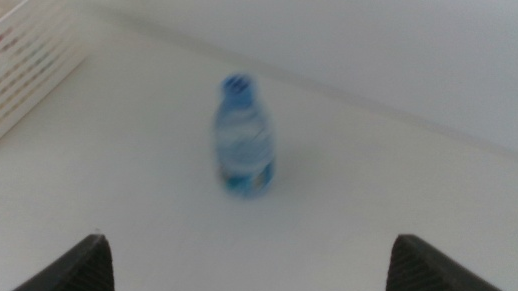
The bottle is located 342 mm from the end effector's fingertips.
